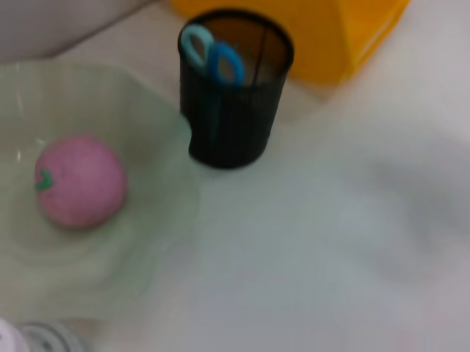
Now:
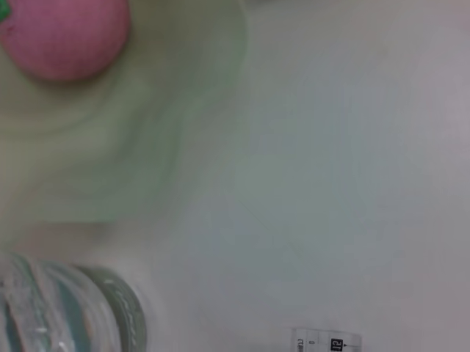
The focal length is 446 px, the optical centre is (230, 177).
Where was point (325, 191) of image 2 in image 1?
[259, 301]
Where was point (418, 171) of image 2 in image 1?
[324, 288]
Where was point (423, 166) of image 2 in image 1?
[327, 284]
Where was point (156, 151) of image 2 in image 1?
[137, 270]
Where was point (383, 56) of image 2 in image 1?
[299, 207]
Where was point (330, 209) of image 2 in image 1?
[262, 315]
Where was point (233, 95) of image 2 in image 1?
[195, 231]
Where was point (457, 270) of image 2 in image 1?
out of view
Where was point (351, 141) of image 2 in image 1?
[277, 265]
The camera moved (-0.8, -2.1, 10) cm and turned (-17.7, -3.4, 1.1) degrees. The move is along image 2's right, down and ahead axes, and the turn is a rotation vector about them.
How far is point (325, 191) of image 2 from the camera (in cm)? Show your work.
Match in image 1: (259, 301)
Lens distortion: small
Without the rotation = (259, 301) rotated by (17.7, 3.4, -1.1) degrees = (285, 160)
Shift in x = 285 − 325 = -40 px
Pixels from centre = 285 − 230 = 55 px
Depth = (focal length × move right − pixels from centre × move ahead) ÷ shift = (446 × (-0.8) − 55 × 10) ÷ (-40) = (-356.8 − 550) ÷ (-40) = -906.8 ÷ (-40) = 22.7 cm
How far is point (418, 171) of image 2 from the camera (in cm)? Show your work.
Match in image 1: (324, 288)
Lens distortion: small
Without the rotation = (324, 288) rotated by (17.7, 3.4, -1.1) degrees = (350, 146)
Shift in x = 350 − 418 = -68 px
Pixels from centre = 350 − 230 = 120 px
Depth = (focal length × move right − pixels from centre × move ahead) ÷ shift = (446 × (-0.8) − 120 × 10) ÷ (-68) = (-356.8 − 1200) ÷ (-68) = -1556.8 ÷ (-68) = 22.9 cm
